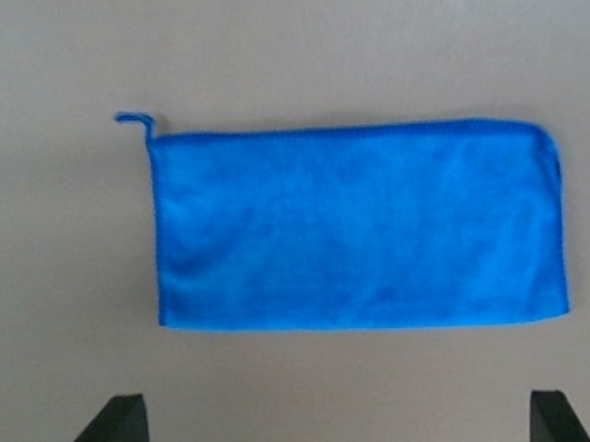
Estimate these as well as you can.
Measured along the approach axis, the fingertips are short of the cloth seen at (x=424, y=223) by 29.9 cm.
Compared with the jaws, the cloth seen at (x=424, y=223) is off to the right.
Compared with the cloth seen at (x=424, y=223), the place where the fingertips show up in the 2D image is lower.
